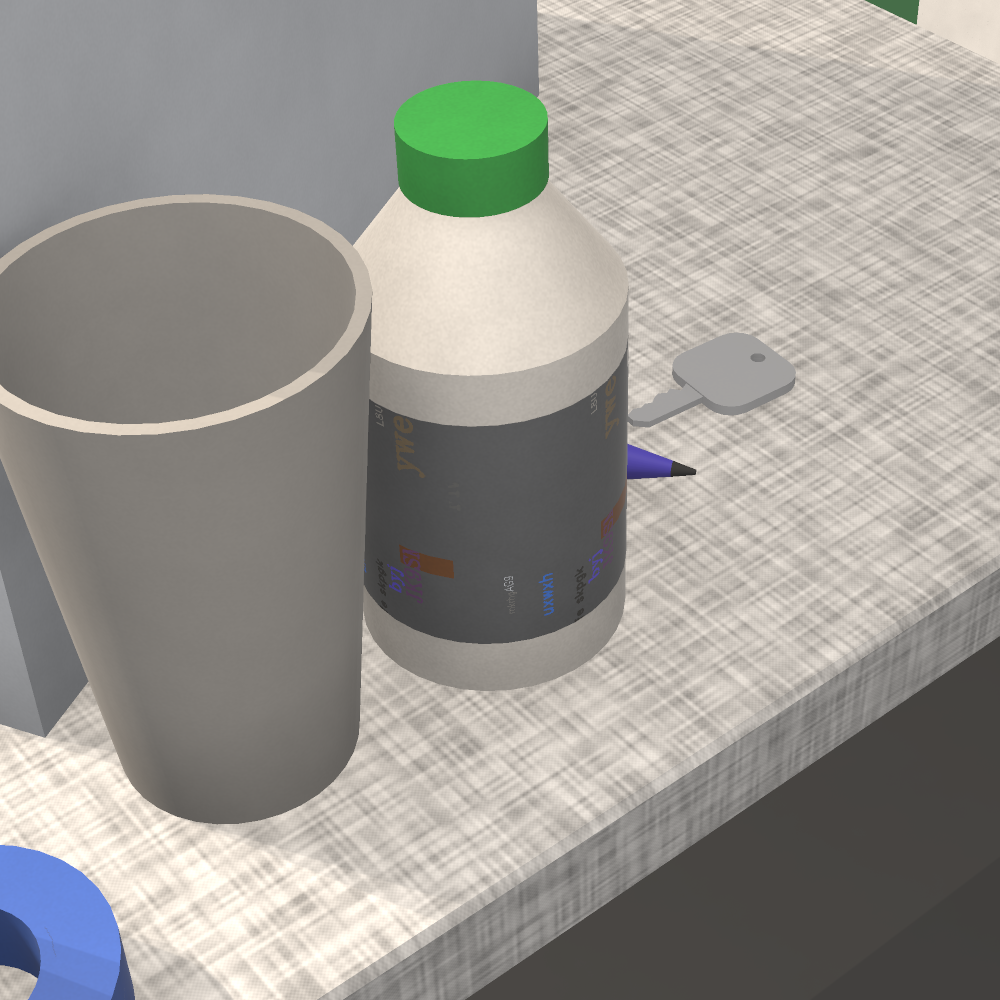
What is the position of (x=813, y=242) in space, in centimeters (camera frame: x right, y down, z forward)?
(9.1, -7.5, 58.1)

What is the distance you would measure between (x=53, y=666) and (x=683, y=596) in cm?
14.5

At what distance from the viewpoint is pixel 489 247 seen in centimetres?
38.9

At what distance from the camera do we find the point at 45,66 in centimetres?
38.4

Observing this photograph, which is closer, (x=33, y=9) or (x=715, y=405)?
(x=33, y=9)

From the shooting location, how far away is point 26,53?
37.7 cm

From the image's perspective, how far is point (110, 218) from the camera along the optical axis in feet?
1.29

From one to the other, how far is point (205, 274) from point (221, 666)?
8.0 cm

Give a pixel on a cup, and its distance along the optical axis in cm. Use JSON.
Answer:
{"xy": [204, 511], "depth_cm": 35.4}

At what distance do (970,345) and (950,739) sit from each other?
2.958ft

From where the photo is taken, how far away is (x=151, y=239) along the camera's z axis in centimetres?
39.8

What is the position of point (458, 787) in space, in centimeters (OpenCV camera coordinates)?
(-0.9, 6.2, 42.8)

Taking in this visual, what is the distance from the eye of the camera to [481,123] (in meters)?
0.39

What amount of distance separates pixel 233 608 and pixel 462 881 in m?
0.08

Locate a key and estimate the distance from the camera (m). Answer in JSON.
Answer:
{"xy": [721, 379], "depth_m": 0.528}

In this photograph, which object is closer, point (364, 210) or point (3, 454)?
point (3, 454)

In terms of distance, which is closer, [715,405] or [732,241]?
[715,405]

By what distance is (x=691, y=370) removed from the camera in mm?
532

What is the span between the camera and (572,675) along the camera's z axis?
452 mm
